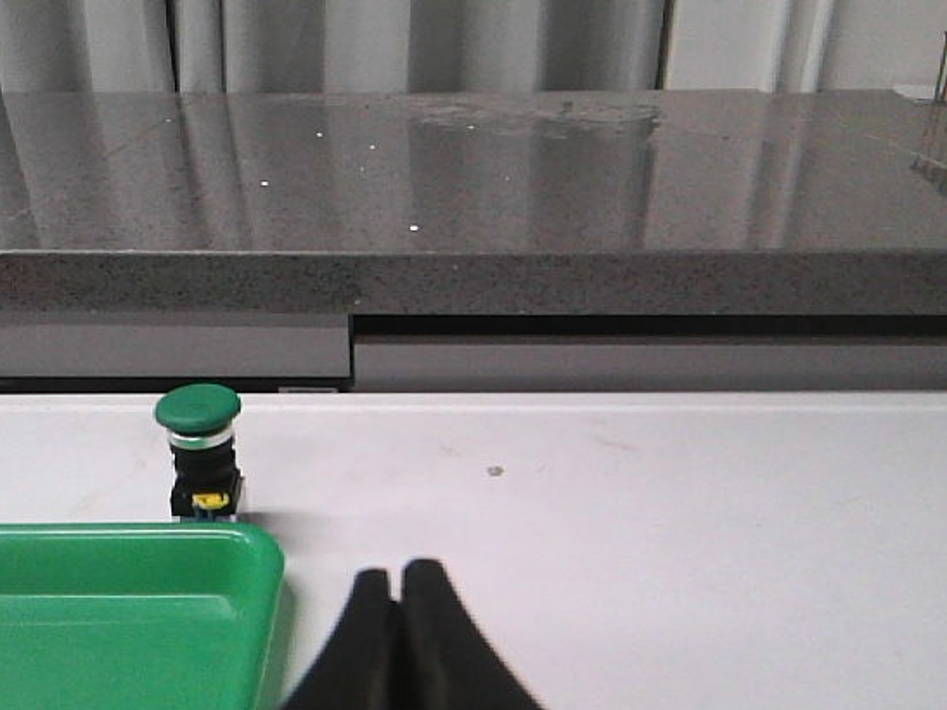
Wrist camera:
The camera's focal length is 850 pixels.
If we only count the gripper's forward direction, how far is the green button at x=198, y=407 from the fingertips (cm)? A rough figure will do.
26 centimeters
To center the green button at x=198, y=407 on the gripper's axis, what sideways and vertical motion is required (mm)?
left by 92 millimeters / down by 69 millimeters
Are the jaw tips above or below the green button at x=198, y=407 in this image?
below
